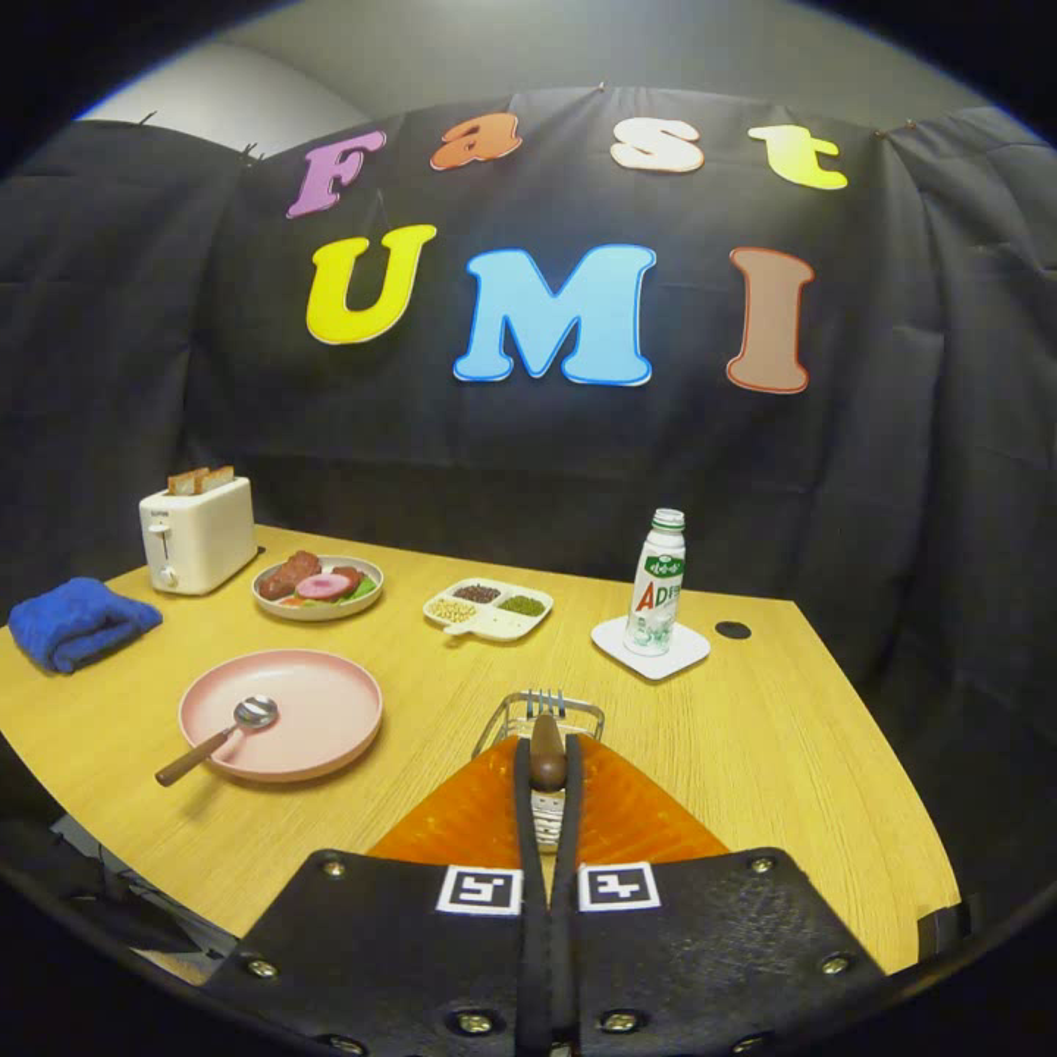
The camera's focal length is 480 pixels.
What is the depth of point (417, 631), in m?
0.61
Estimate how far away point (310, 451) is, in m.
0.90
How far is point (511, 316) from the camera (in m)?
0.73
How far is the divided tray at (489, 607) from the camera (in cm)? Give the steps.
Real size ≈ 16.7 cm
Edges: (429, 600), (545, 618)
Apparent size = √((545 − 429)² + (618 − 600)²) = 117 px
Depth = focal length × real size ÷ apparent size = 480 × 16.7 ÷ 117 = 68.5 cm
